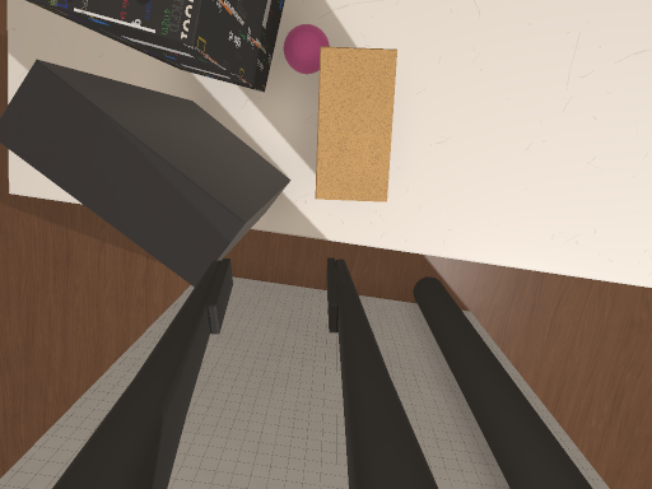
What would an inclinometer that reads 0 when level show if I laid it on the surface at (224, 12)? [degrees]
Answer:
90
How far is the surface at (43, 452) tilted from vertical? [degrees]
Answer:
0
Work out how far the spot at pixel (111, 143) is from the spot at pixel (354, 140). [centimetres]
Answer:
15
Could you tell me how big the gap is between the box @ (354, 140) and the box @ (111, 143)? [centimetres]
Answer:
3
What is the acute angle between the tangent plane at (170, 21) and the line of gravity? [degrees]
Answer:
90
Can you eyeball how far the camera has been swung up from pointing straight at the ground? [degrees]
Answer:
13
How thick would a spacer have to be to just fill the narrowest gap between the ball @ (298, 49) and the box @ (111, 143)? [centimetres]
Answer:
8
